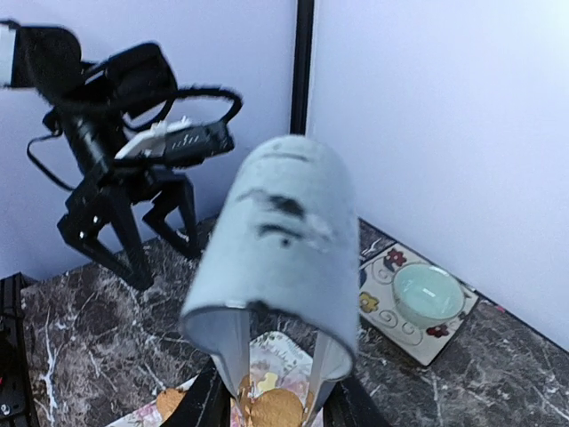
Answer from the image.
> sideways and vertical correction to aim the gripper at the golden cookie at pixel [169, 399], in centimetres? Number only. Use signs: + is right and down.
(-12.6, 23.7)
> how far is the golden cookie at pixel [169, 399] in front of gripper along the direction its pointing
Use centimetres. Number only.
11.2
